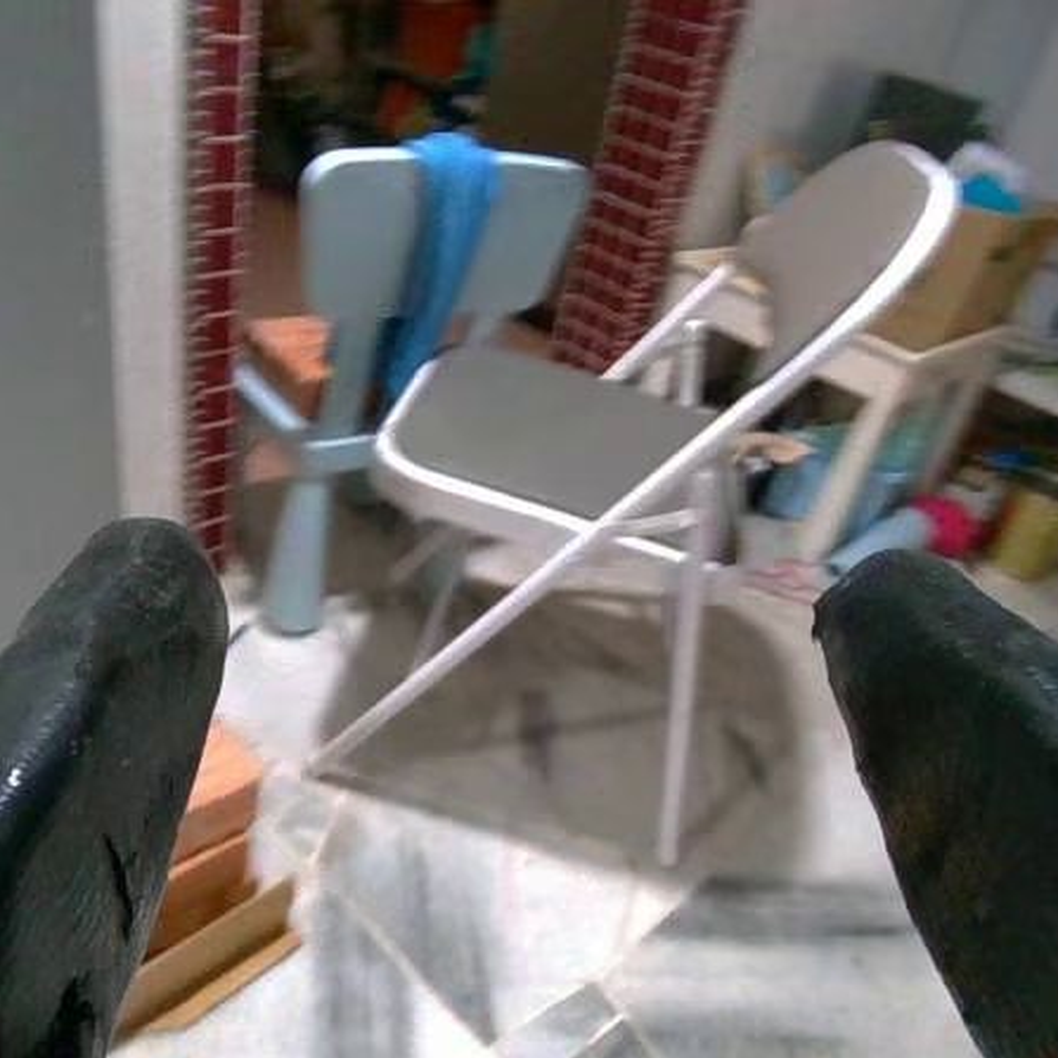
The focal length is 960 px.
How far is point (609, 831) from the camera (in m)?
1.115
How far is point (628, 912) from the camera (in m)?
1.031
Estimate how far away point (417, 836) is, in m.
1.060
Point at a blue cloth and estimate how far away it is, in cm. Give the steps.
Pixel: (460, 171)
Endpoints: (430, 358), (457, 132)
Apparent size = sqrt((457 - 430)^2 + (358 - 132)^2) = 228 px
Physical size: about 24.6 cm
Depth = focal length * physical size / apparent size = 960 * 24.6 / 228 = 103.6 cm
